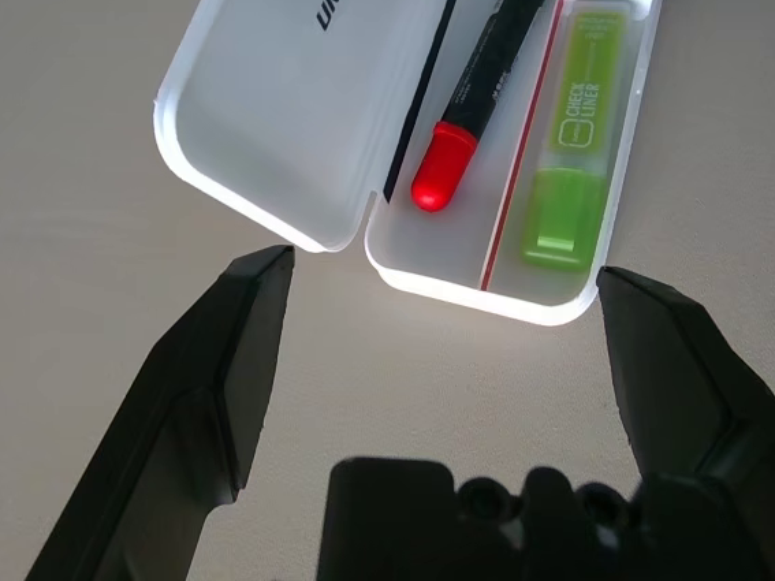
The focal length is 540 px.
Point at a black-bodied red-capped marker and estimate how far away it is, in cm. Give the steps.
Position in the image: (459, 129)
Edge pixels: (464, 69), (502, 86)
Apparent size = sqrt((502 - 464)**2 + (86 - 69)**2) = 42 px
Physical size ~ 1.7 cm
Depth = focal length * physical size / apparent size = 540 * 1.7 / 42 = 21.9 cm
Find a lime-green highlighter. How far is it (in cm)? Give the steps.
Position in the image: (572, 178)
Edge pixels: (551, 127), (613, 140)
Apparent size = sqrt((613 - 551)**2 + (140 - 127)**2) = 63 px
Physical size ~ 2.3 cm
Depth = focal length * physical size / apparent size = 540 * 2.3 / 63 = 19.7 cm
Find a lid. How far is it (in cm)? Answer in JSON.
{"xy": [283, 101], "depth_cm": 17.6}
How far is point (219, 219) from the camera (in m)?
0.252
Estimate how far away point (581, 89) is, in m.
0.207
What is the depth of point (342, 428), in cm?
20.3
